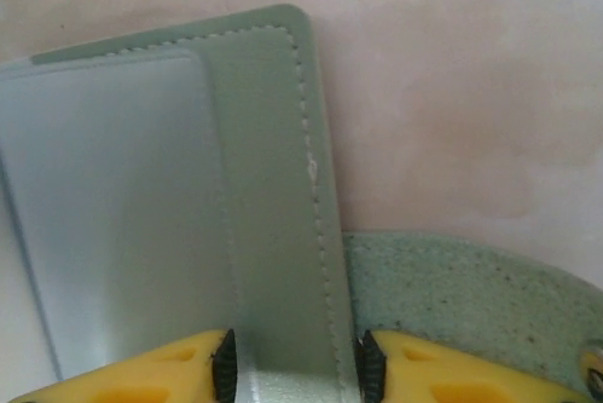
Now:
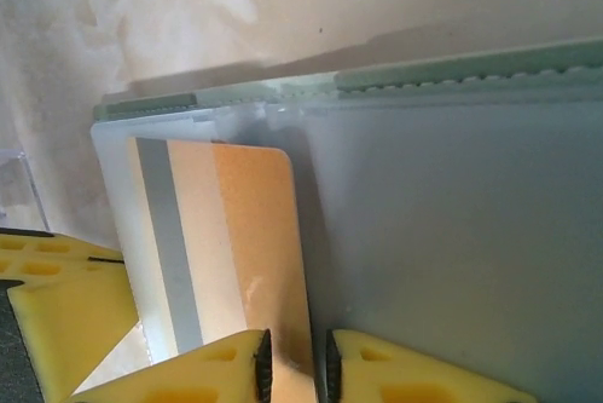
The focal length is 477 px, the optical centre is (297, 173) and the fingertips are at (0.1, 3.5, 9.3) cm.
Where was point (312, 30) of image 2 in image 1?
[55, 27]
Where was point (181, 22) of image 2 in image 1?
out of view
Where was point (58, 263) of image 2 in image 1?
out of view
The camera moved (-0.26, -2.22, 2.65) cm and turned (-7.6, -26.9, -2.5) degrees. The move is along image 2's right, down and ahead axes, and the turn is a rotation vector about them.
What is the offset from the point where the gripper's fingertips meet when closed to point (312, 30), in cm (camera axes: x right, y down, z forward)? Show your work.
Match in image 1: (55, 27)
Lens distortion: small
With the camera's turn undone = (55, 27) rotated by (7.6, 26.9, 2.5) degrees = (299, -31)
Parallax in y = -31 - 30 = -61 px
Pixels from centre = -31 - 173 = -204 px
Depth = (focal length × move down - pixels from centre × move ahead) / parallax = (477 × (-2.22) - (-204) × 2.65) / (-61) = (-1058.94 - (-540.6)) / (-61) = -518.34 / (-61) = 8.5 cm
Right of the camera = (x - centre x) × depth / focal length = (312 - 297) × 8.5 / 477 = 0.3 cm
Down from the camera = (y - centre y) × depth / focal length = (30 - 173) × 8.5 / 477 = -2.5 cm
From the fingertips = (right, down, depth) - fingertips = (0.3, -2.5, 8.5) - (0.1, 3.5, 9.3) = (0.2, -6.0, -0.8) cm
Between the fingers? no
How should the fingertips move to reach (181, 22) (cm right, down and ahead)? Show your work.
Match in image 1: out of view, so can't triangulate
Depth ≈ 10.8 cm
Right of the camera = (x - centre x) × depth / focal length = (181 - 297) × 10.8 / 477 = -2.6 cm
Down from the camera = (y - centre y) × depth / focal length = (22 - 173) × 10.8 / 477 = -3.4 cm
From the fingertips = (right, down, depth) - fingertips = (-2.6, -3.4, 10.8) - (0.1, 3.5, 9.3) = (-2.7, -6.9, 1.5) cm
Between the fingers? no
